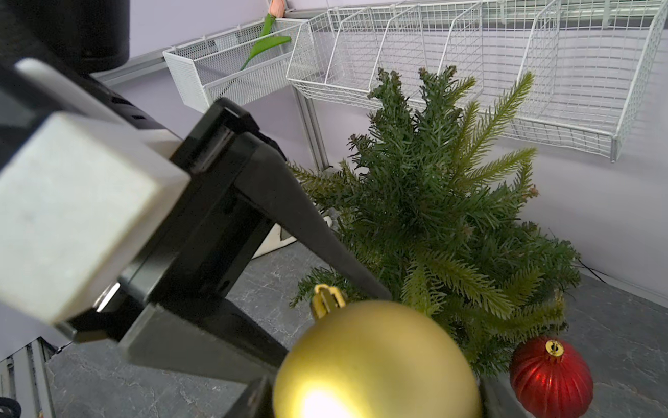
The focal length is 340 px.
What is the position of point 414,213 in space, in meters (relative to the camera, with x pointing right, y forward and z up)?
(0.075, 0.307, -0.004)

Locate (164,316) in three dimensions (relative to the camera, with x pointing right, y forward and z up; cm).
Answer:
(-5.3, 11.7, -3.2)

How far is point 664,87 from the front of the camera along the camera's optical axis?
35.8 cm

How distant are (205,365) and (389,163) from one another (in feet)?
0.697

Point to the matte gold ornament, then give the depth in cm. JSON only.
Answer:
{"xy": [375, 413], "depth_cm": 7.0}

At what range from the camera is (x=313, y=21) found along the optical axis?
733mm

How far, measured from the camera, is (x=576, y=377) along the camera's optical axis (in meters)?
0.222

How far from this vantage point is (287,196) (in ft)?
0.411

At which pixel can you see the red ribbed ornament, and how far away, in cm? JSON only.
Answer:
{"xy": [551, 381], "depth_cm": 22.5}

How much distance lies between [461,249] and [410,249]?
0.048 meters

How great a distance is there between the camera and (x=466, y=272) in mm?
236

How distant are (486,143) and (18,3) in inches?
11.43

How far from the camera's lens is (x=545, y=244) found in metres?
0.262

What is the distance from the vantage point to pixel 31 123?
6.2 cm

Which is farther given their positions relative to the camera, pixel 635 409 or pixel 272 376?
pixel 635 409

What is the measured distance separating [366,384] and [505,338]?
0.239 meters

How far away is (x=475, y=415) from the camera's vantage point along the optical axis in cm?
7.5

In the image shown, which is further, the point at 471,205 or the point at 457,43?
the point at 457,43

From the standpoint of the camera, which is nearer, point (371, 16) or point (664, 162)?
point (664, 162)
